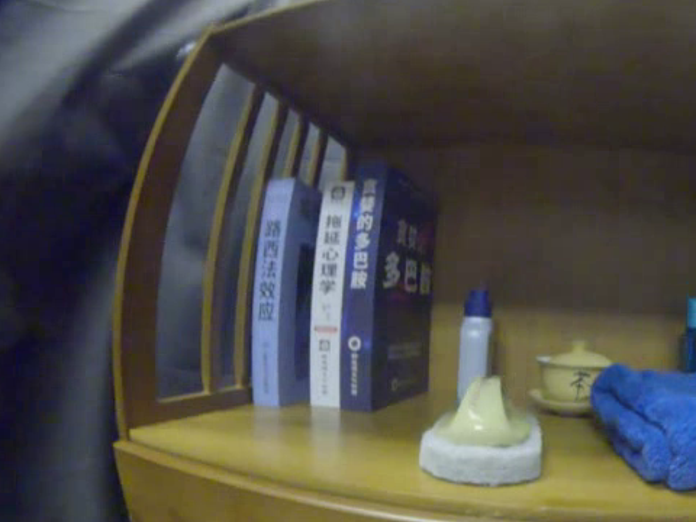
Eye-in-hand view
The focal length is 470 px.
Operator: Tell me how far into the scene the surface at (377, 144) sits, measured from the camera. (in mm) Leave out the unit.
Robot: 628
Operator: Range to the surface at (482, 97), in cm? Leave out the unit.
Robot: 46.1
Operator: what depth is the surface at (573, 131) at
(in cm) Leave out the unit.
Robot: 49.0
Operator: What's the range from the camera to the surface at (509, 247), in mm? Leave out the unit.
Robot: 541
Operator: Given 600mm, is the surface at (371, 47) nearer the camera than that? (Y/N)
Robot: Y.
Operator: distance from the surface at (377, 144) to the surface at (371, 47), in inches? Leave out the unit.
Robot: 9.4
